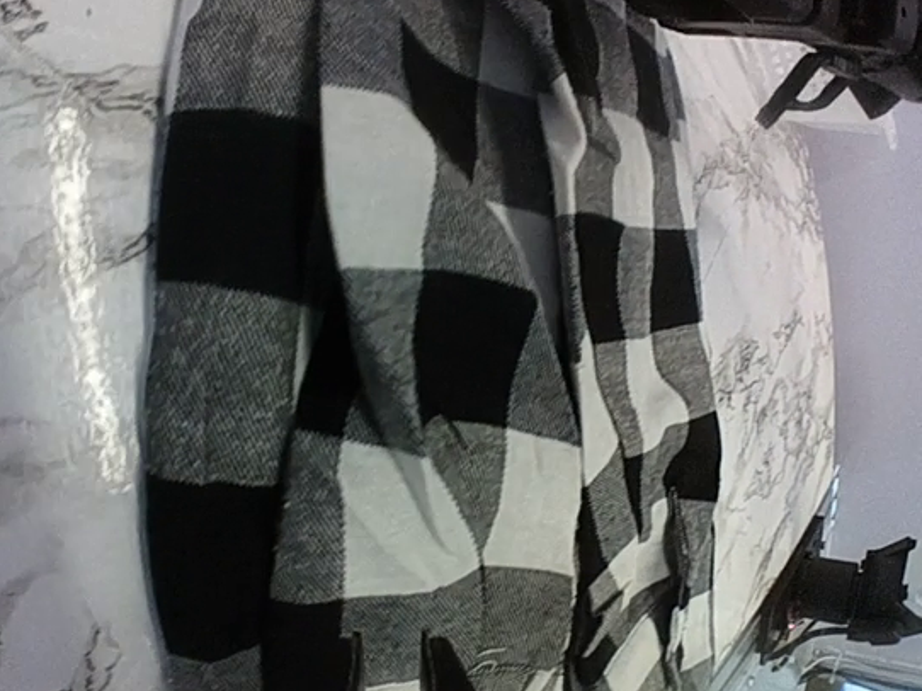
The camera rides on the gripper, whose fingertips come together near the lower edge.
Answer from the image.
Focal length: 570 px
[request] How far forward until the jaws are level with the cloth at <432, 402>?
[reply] 5.2 cm
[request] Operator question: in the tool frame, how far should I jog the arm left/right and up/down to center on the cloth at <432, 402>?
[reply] 0.9 cm right, 2.5 cm up
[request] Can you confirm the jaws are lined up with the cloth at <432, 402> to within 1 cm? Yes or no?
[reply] no
